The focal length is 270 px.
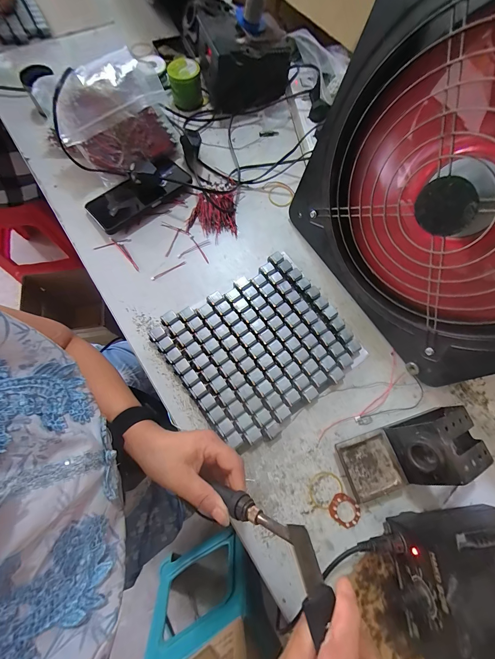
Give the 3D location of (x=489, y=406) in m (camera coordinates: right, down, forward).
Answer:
(0.347, 0.111, 0.392)

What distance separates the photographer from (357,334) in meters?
0.411

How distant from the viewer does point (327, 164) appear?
0.358 m

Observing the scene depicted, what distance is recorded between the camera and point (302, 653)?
18.9cm

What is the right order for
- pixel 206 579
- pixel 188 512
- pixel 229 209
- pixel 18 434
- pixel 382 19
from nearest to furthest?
pixel 18 434
pixel 382 19
pixel 229 209
pixel 188 512
pixel 206 579

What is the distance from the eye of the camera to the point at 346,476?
0.355 metres

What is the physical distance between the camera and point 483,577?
0.256 metres

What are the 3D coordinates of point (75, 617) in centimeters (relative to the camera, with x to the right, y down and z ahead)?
(-12.0, 20.1, 19.1)

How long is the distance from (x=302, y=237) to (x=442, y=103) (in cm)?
24.2

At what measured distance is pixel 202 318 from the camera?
0.394 metres

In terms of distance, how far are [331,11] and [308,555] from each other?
1.092 m

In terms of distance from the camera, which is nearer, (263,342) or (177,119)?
(263,342)

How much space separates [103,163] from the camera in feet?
1.453

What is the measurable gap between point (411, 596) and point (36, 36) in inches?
42.75

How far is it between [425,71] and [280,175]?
0.259 m

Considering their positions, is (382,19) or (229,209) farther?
(229,209)

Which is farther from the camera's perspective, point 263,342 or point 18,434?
point 263,342

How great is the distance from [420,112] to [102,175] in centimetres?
44.9

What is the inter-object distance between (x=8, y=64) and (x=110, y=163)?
1.193 feet

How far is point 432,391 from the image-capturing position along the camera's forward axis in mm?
392

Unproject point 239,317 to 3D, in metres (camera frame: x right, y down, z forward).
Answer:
(-0.012, -0.018, 0.398)

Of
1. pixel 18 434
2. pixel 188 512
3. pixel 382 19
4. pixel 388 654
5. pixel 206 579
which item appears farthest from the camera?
pixel 206 579

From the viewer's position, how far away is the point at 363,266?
38.2 cm
